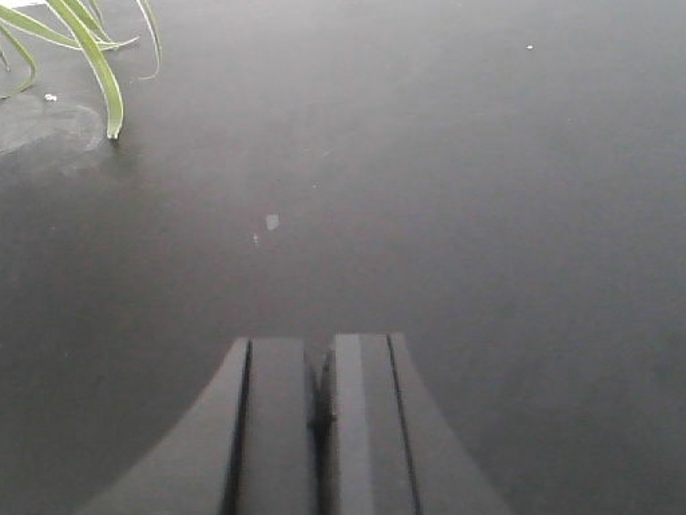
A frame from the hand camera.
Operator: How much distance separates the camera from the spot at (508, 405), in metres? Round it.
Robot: Close to 0.26m.
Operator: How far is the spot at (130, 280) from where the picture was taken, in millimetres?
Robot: It's about 350mm away.
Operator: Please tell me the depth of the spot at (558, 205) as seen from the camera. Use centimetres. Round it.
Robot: Roughly 36cm from the viewpoint.
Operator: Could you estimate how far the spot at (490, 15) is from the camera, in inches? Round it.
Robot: Approximately 22in.
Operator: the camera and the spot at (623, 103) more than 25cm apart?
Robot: yes
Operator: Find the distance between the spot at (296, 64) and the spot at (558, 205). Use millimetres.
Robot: Roughly 276mm.
